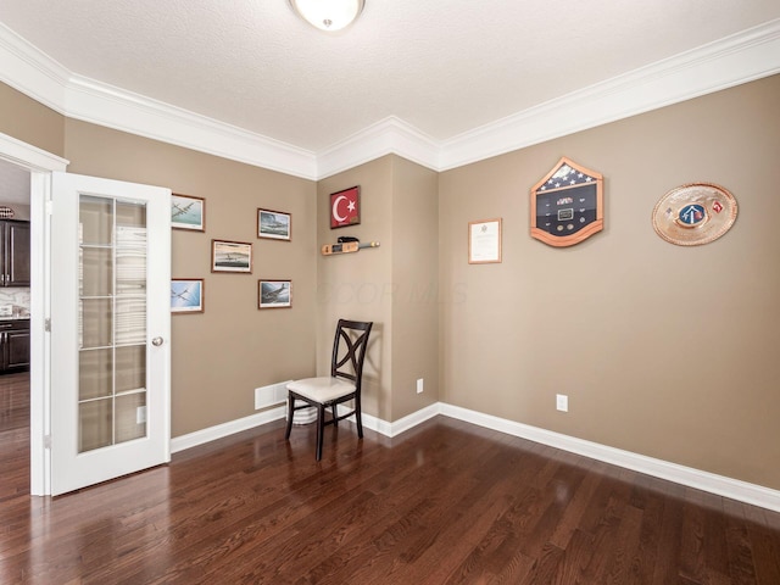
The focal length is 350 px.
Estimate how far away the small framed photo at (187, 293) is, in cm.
301.0
